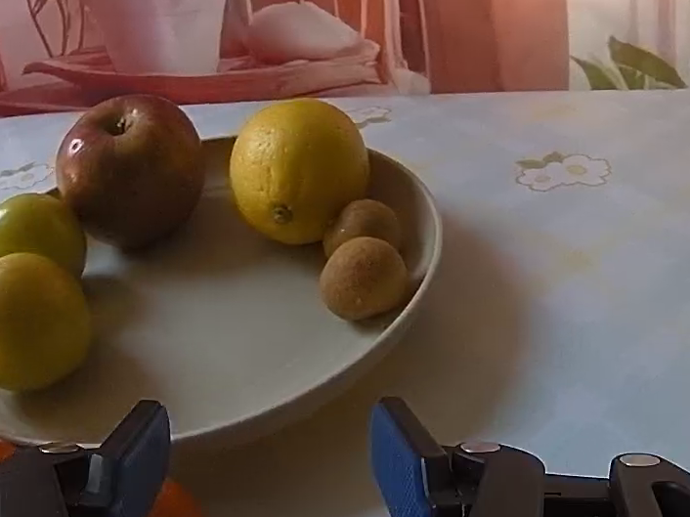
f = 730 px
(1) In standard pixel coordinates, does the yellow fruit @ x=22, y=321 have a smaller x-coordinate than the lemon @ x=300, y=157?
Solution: Yes
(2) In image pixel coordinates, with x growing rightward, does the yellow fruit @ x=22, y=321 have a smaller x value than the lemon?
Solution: Yes
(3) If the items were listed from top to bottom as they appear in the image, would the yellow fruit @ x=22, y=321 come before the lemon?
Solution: No
